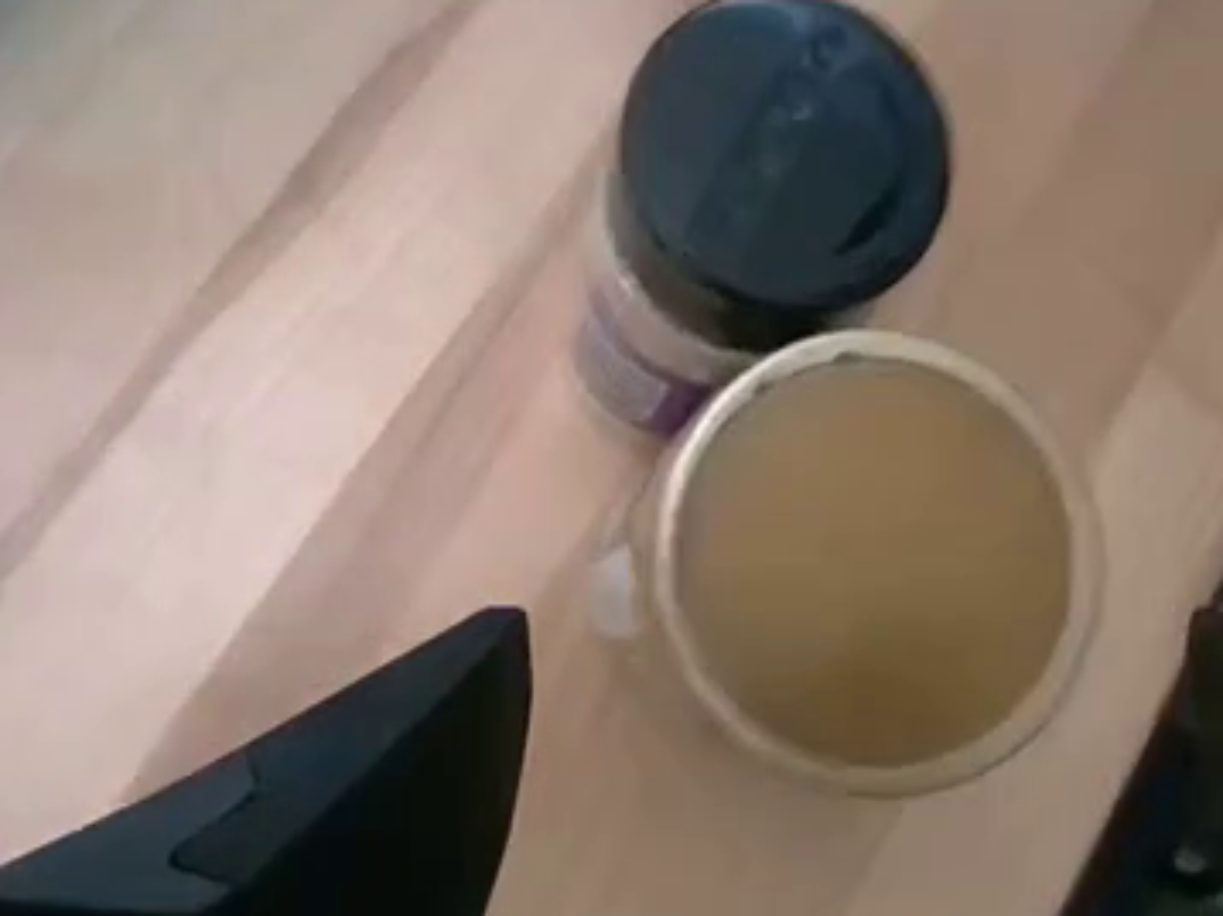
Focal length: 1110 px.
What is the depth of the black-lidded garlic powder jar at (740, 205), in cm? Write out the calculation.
Physical span ~ 4.1 cm
Edge pixels: (646, 52), (816, 328)
Span in pixels = sqrt((816 - 646)**2 + (328 - 52)**2) = 324 px
Distance from the camera = focal length * physical span / span in pixels = 1110 * 4.1 / 324 = 14.0 cm
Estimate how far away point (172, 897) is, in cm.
5.6
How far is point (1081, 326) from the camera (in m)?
0.273
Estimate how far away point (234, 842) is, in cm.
6.2
